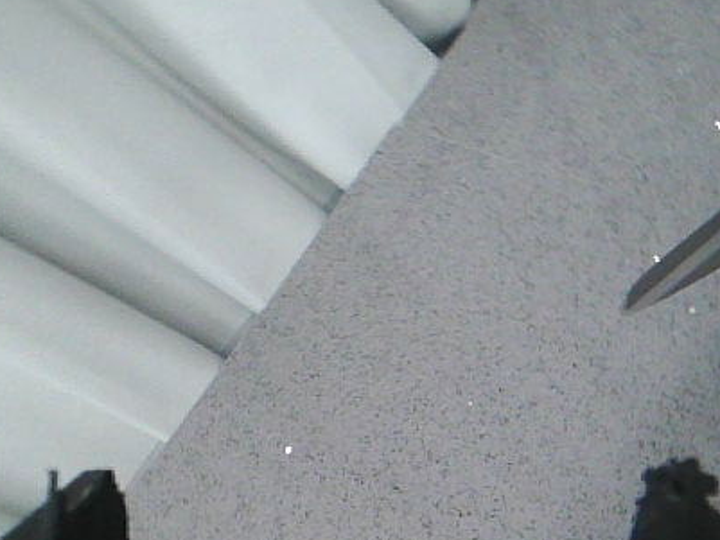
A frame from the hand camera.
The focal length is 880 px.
### How far into the scene is the surface at (15, 121), counting from the camera?
I'd estimate 48.5 centimeters.

### Please report the distance between the lens and the surface at (114, 15).
Maybe 54.2 centimeters.

### Tell me if the surface at (358, 275) is beyond 140 centimeters from the camera. Answer yes or no.
No.

### From this vantage point, how far off is the surface at (105, 228)?
About 56.6 centimeters.

### How far into the scene is the surface at (270, 361), counting from the camera?
The depth is 61.7 centimeters.

### Please give distance of the surface at (358, 275) from the surface at (15, 121).
23.9 centimeters

### I'd like the distance from the camera to the surface at (15, 108).
The depth is 48.2 centimeters.

### is the camera less than 80 centimeters away from the surface at (424, 515)
Answer yes or no.
Yes.

